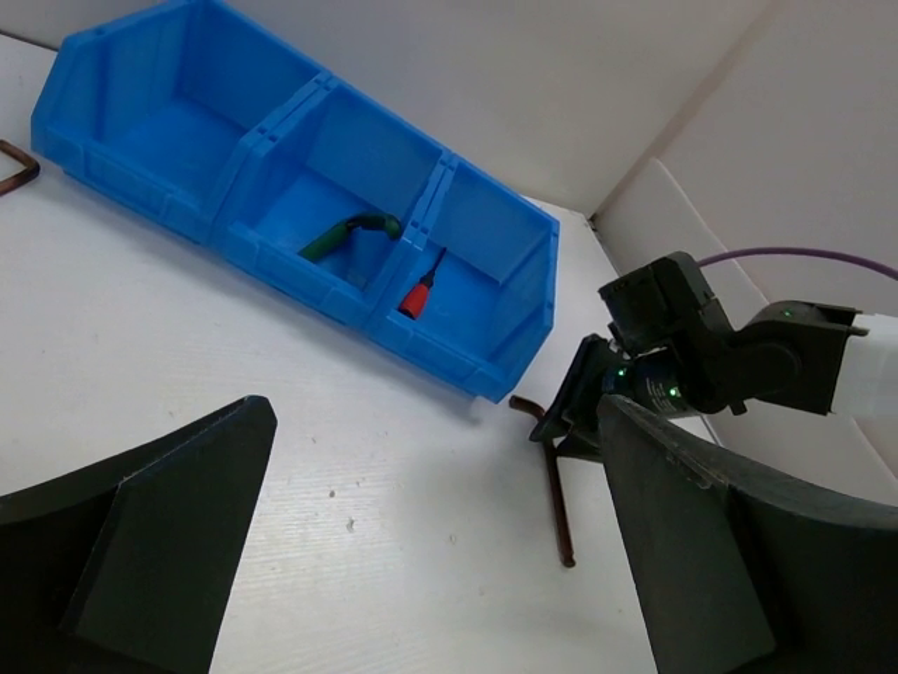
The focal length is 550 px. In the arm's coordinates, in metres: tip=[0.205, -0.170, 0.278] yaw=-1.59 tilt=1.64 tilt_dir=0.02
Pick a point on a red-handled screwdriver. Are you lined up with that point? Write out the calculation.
Red-handled screwdriver: at (420, 292)
Where the gripper would land if lowered vertically: (216, 653)
Error right in the image: about 0.107 m
Error up in the image: about 0.356 m
Image right, in the arm's axes = (cos(yaw), sin(yaw)) = (cos(-1.59), sin(-1.59)) = (-0.019, -1.000)
Image up, in the arm's axes = (-sin(yaw), cos(yaw)) = (1.000, -0.019)
Move = error right * image right + error up * image up = 0.107 * (-0.019, -1.000) + 0.356 * (1.000, -0.019) = (0.354, -0.114) m
Target = tip + move = (0.205, -0.170) + (0.354, -0.114) = (0.559, -0.284) m
Distance to move = sqrt(0.354^2 + (-0.114)^2) = 0.372 m
Lined up (within 0.02 m)? 0.372 >= 0.02, so no
